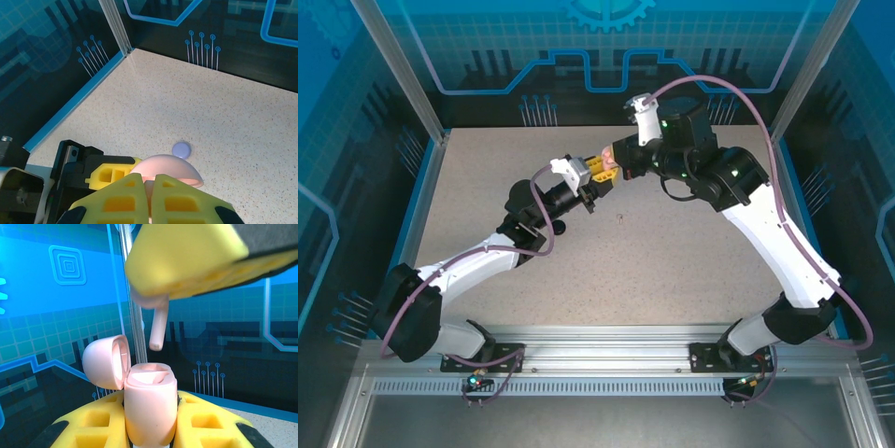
**Question:** Depth estimate for the spot at (155, 10), please.
[A] 125.4 centimetres [B] 239.1 centimetres [C] 65.8 centimetres
**Answer:** C

**Question:** Of the spot at (130, 125) and the pink lid seen at (169, 169), which one is farther from the camera?
[A] the pink lid seen at (169, 169) [B] the spot at (130, 125)
**Answer:** B

**Question:** i need the depth for the spot at (165, 46)
[A] 75.4 centimetres [B] 432.1 centimetres [C] 241.4 centimetres [D] 134.9 centimetres
**Answer:** A

**Question:** The spot at (292, 194) or the spot at (155, 47), which one's closer?
[A] the spot at (292, 194) [B] the spot at (155, 47)
**Answer:** A

**Question:** Looking at this photo, what's the depth of the spot at (28, 190)?
[A] 2.7 centimetres [B] 5.8 centimetres [C] 12.5 centimetres
**Answer:** C

**Question:** Tell me if the spot at (175, 91) is beyond 100 centimetres from the camera.
[A] Yes [B] No
**Answer:** B

**Question:** Roughly how far is the pink lid seen at (169, 169) from the spot at (155, 10) in the actual scene?
[A] 112.3 centimetres [B] 65.4 centimetres [C] 193.0 centimetres [D] 331.6 centimetres
**Answer:** B

